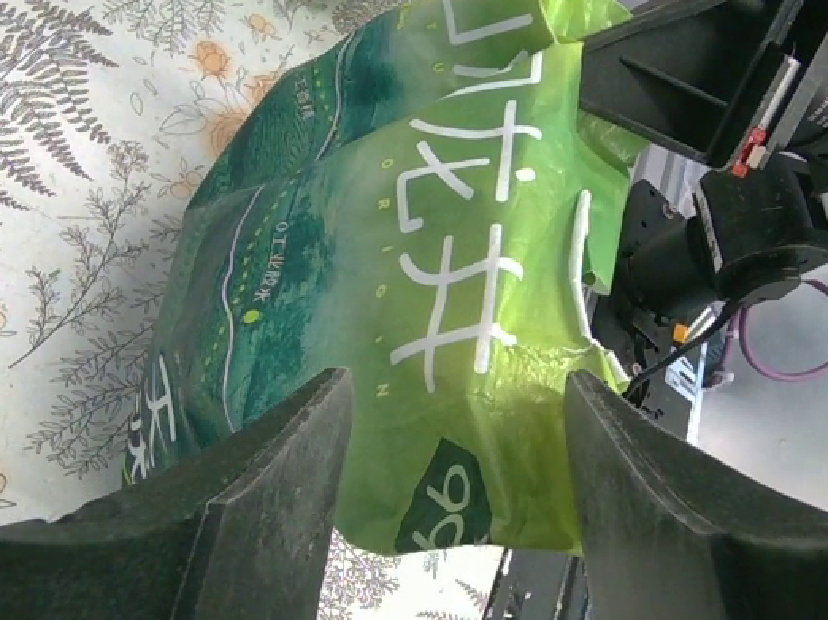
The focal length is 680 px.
1. Looking at this image, if the gripper moves 2.3 cm forward, will the fingertips travel beyond the green bag at pixel column 402, row 235?
no
2. is the green bag at pixel column 402, row 235 on the right or left of the robot hand in this shot?
left
